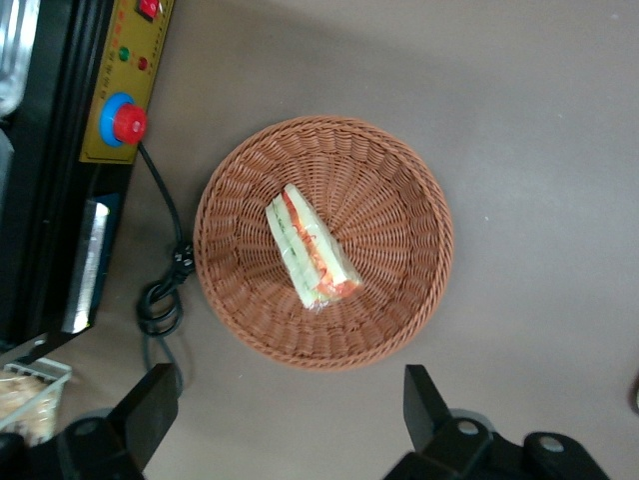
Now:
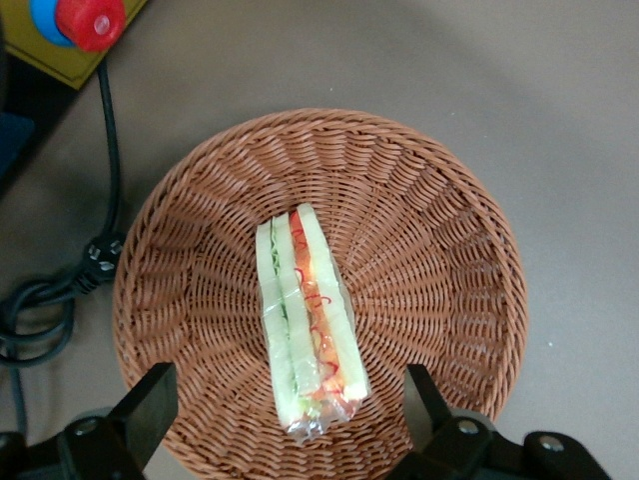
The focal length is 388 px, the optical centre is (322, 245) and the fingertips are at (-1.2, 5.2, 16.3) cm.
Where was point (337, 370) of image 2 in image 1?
[326, 271]
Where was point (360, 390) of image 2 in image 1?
[341, 277]
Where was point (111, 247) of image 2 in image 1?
[186, 250]
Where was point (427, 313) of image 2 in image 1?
[391, 225]
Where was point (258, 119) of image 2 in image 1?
[241, 145]
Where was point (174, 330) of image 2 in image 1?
[240, 287]
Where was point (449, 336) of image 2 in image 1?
[412, 235]
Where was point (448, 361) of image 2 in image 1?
[416, 251]
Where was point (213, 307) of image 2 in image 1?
[258, 266]
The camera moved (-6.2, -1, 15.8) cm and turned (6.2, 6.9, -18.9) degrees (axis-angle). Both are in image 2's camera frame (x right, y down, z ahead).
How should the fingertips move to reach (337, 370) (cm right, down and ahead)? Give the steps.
Match in image 1: (326, 271)
Lens distortion: small
Corrected for the turn = (326, 271) rotated by (-6.2, -6.9, 18.9) degrees = (264, 305)
Disparity in x = 264 − 337 = -73 px
Pixels from centre = 264 − 322 = -58 px
Depth = (focal length × move right − pixels from centre × move ahead) / disparity = (388 × (-6.2) − (-58) × 15.8) / (-73) = (-2405.6 − (-916.4)) / (-73) = -1489.2 / (-73) = 20.4 cm
Right of the camera = (x − centre x) × depth / focal length = (337 − 322) × 20.4 / 388 = 0.8 cm
Down from the camera = (y − centre y) × depth / focal length = (370 − 245) × 20.4 / 388 = 6.6 cm
From the fingertips = (right, down, depth) − fingertips = (0.8, 6.6, 20.4) − (-1.2, 5.2, 16.3) = (2.0, 1.4, 4.1) cm
Between the fingers? no
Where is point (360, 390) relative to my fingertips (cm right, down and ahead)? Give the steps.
Match in image 1: (341, 277)
Lens distortion: small
Corrected for the turn = (341, 277) rotated by (-6.2, -6.9, 18.9) degrees = (276, 316)
Disparity in x = 276 − 360 = -84 px
Pixels from centre = 276 − 322 = -46 px
Depth = (focal length × move right − pixels from centre × move ahead) / disparity = (388 × (-6.2) − (-46) × 15.8) / (-84) = (-2405.6 − (-726.8)) / (-84) = -1678.8 / (-84) = 20.0 cm
Right of the camera = (x − centre x) × depth / focal length = (360 − 322) × 20.0 / 388 = 2.0 cm
Down from the camera = (y − centre y) × depth / focal length = (390 − 245) × 20.0 / 388 = 7.5 cm
From the fingertips = (right, down, depth) − fingertips = (2.0, 7.5, 20.0) − (-1.2, 5.2, 16.3) = (3.2, 2.3, 3.7) cm
Between the fingers? no
